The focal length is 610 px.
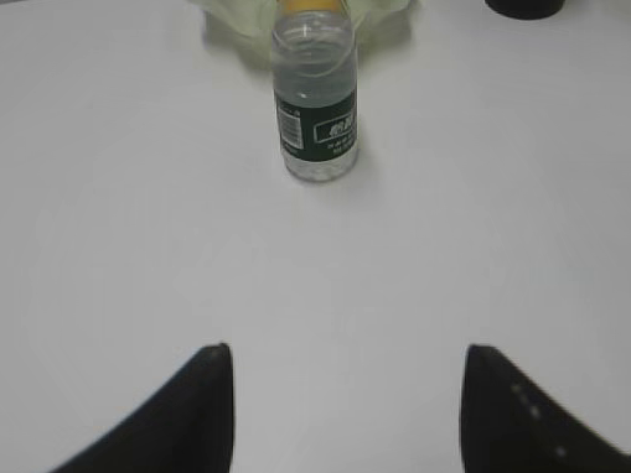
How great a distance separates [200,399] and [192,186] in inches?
15.18

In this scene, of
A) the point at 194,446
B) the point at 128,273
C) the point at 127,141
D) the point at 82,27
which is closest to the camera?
the point at 194,446

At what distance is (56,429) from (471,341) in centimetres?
25.2

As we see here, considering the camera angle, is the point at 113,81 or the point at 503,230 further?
the point at 113,81

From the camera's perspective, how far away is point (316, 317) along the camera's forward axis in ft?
1.296

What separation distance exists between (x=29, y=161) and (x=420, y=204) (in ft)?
1.019

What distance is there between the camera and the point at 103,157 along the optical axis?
492mm

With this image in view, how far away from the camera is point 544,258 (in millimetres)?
413

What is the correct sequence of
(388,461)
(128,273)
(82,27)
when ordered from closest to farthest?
(388,461), (128,273), (82,27)

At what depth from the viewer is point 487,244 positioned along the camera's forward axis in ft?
1.383

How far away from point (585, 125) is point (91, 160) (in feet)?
1.299

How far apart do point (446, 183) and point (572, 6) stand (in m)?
0.264

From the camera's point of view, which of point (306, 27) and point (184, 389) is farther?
point (306, 27)

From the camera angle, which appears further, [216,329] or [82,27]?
[82,27]

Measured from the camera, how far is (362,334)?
0.386 m

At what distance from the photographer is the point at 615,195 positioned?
441mm

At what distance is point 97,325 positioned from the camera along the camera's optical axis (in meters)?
0.401

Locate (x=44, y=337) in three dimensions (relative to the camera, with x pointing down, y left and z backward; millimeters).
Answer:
(64, 173, -398)

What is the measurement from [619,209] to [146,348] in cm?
33.8

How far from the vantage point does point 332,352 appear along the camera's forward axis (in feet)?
1.246

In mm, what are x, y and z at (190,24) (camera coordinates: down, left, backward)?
(-206, 121, -594)

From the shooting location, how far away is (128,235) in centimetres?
44.3

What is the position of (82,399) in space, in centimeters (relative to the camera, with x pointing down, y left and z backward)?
(9.7, 13.9, -37.2)
